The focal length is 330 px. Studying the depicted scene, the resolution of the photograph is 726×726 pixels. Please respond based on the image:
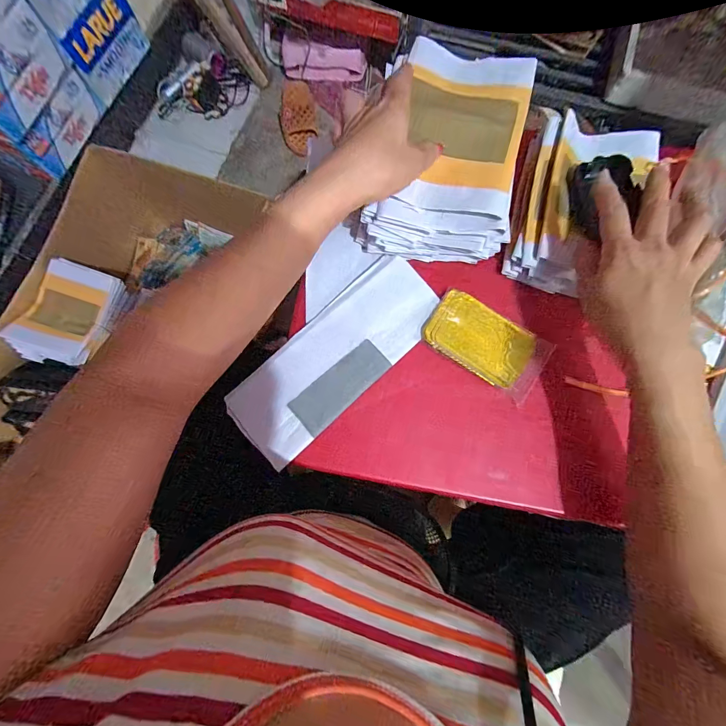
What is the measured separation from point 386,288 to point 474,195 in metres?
0.12

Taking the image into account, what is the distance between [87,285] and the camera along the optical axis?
0.76 m

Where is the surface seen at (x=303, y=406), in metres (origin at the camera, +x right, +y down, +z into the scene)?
(-0.059, 0.043, 0.330)

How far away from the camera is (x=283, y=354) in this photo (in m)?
0.34

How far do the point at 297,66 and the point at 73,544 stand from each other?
1294 mm

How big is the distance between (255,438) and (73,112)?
1.04 meters

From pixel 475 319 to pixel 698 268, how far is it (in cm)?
17.6

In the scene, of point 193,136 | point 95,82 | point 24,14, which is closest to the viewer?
point 24,14

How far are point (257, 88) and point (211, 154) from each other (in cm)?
25.3

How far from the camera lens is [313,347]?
34.4cm

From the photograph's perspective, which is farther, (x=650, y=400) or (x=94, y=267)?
(x=94, y=267)

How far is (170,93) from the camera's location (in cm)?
98.6

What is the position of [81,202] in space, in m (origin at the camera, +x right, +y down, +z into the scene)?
(-0.583, -0.333, 0.691)

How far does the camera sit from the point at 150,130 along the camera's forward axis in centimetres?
99.7

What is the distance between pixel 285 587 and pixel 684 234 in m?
0.39

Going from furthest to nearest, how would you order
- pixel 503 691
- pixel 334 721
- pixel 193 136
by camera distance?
pixel 193 136 → pixel 503 691 → pixel 334 721

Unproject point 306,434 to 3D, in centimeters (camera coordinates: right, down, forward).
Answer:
(-5.5, 7.0, 32.5)

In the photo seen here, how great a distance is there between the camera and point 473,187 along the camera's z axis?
30.4 cm

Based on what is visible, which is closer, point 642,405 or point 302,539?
point 302,539

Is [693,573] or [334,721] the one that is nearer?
[334,721]

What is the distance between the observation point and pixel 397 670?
17.2cm

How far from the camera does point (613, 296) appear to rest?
0.27 metres

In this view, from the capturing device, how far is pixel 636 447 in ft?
0.89
